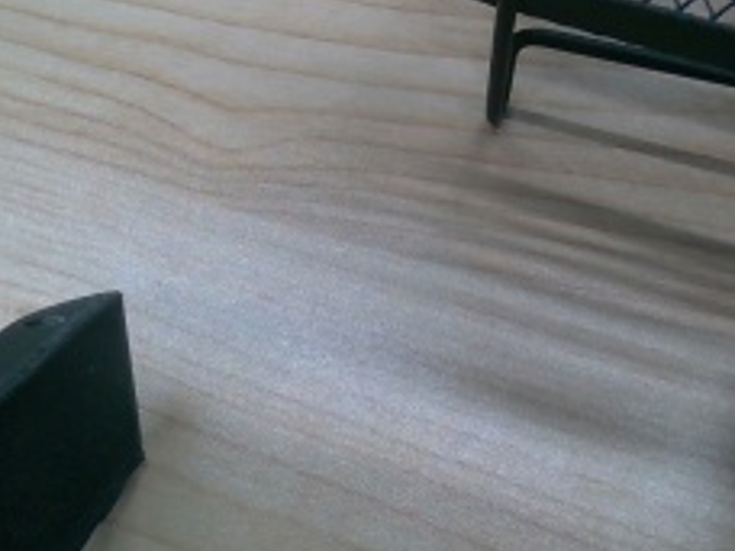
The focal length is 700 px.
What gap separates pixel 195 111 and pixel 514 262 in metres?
0.06

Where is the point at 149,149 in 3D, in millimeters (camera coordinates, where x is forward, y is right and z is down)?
(122, -37, -21)

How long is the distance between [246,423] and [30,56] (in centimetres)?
8.3

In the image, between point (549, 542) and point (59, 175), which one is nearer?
point (549, 542)

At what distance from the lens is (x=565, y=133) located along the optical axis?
0.385ft

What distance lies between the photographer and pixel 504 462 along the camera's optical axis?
94 millimetres

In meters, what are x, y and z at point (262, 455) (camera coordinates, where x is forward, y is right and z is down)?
(0.097, -0.014, 0.025)

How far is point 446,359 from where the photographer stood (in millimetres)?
101

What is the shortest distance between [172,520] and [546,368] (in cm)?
5.5

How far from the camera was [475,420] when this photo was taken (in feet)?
0.32

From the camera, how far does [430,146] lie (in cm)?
11.8

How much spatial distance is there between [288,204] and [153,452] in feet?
0.14

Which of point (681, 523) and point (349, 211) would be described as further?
point (349, 211)

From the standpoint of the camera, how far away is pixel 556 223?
0.361 feet

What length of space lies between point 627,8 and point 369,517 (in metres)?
0.07

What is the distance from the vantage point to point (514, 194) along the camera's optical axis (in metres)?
0.11

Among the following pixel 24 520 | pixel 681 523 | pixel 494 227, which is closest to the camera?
pixel 24 520

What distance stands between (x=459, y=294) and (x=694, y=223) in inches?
1.57

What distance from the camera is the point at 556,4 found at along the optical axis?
9.0 centimetres

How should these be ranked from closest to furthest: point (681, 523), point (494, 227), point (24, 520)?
1. point (24, 520)
2. point (681, 523)
3. point (494, 227)

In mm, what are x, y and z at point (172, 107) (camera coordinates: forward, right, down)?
(125, -34, -29)

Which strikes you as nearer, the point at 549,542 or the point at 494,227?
the point at 549,542

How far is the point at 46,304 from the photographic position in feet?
0.36
